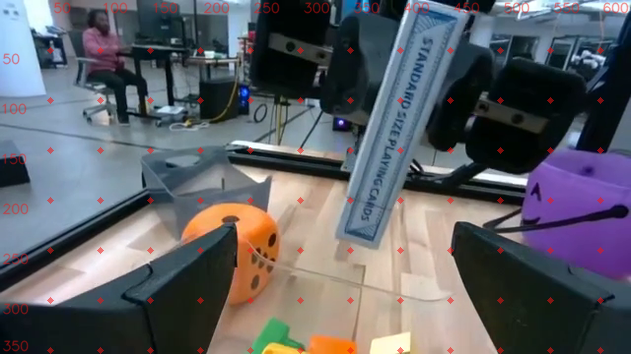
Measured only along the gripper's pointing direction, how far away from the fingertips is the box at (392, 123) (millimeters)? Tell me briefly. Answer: Looks like 18 millimeters.
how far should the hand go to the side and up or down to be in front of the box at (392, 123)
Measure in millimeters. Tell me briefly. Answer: Approximately 16 millimeters right and 36 millimeters up.
